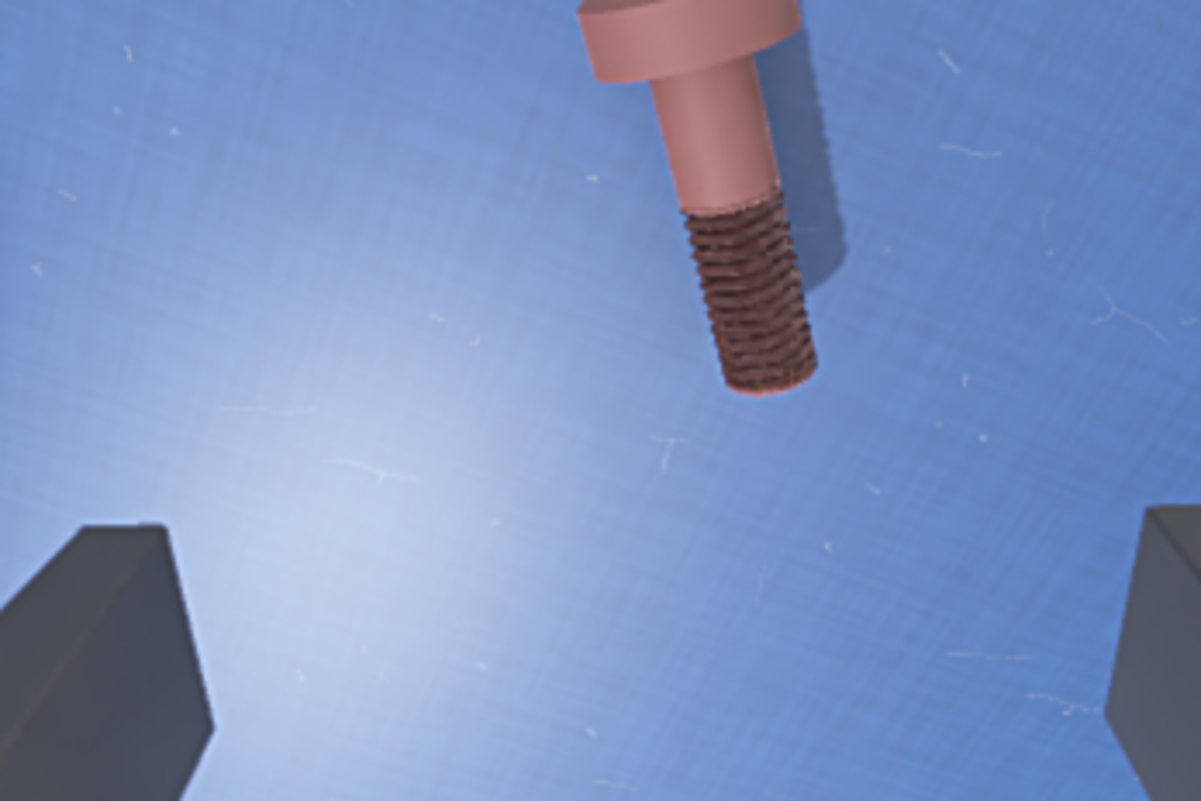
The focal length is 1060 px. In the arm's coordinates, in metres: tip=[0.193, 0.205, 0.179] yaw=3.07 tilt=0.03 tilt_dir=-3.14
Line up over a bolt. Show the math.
Bolt: at (719, 139)
Going straight down, the gripper lands at: (626, 186)
Offset right in the image ≈ 0.016 m
Offset up in the image ≈ 0.016 m
Image right, in the arm's axes = (cos(yaw), sin(yaw)) = (cos(3.07), sin(3.07)) = (-0.997, 0.072)
Image up, in the arm's axes = (-sin(yaw), cos(yaw)) = (-0.072, -0.997)
Move = offset right × image right + offset up × image up = 0.016 × (-0.997, 0.072) + 0.016 × (-0.072, -0.997) = (-0.017, -0.015) m
Goal = tip + move = (0.193, 0.205) + (-0.017, -0.015) = (0.176, 0.190) m
Length of the move = √((-0.017)² + (-0.015)²) = 0.023 m
Lined up before moving (within 0.02 m)? 0.023 ≥ 0.02, so no
